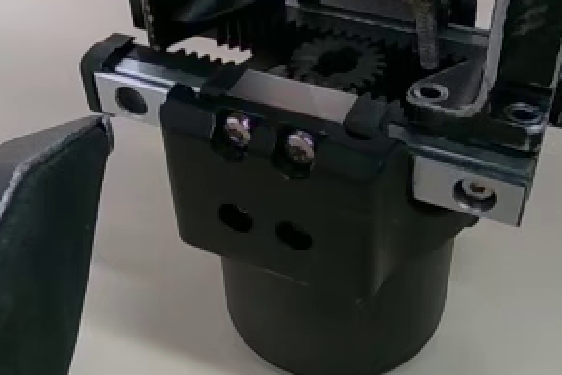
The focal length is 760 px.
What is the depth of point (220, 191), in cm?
11.7
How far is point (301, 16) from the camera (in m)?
0.140
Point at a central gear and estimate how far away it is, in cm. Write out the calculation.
Pixel: (351, 66)
Opposite edges: (292, 54), (383, 72)
Span in the image = √((383 - 292)² + (72 - 54)²) = 93 px
Real span ≈ 1.7 cm
Depth = focal length × real span / span in the image = 760 × 1.7 / 93 = 13.9 cm
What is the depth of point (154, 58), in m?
0.128
